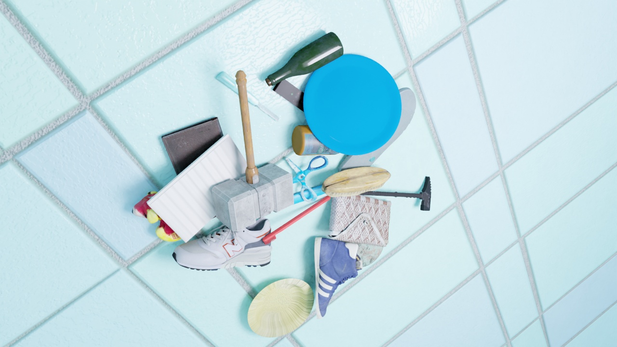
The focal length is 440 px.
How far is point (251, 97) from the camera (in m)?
0.918
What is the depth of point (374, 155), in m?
1.052
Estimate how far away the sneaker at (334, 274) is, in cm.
115.4
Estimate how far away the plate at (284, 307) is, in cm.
116.7
